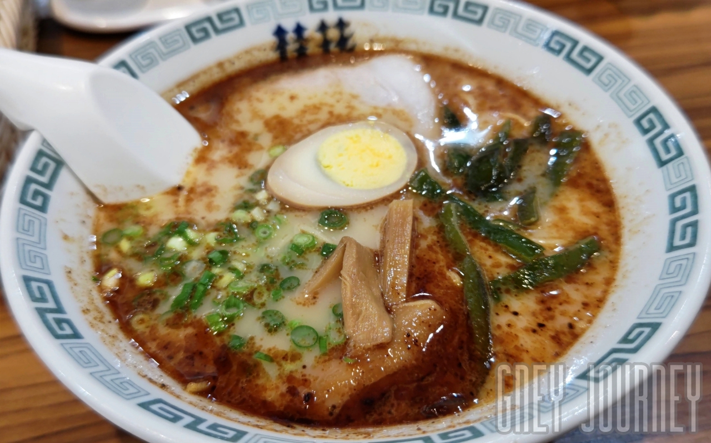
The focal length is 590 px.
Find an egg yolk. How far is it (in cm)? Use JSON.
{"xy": [362, 159], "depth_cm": 21.0}
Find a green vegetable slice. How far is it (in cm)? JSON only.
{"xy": [471, 282], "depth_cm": 17.2}
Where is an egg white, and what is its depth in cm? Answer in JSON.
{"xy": [318, 185], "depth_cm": 20.4}
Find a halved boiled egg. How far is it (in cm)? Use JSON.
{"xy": [343, 166], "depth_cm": 20.9}
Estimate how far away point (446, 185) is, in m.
0.203
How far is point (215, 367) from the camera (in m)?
0.163
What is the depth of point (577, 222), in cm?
18.9
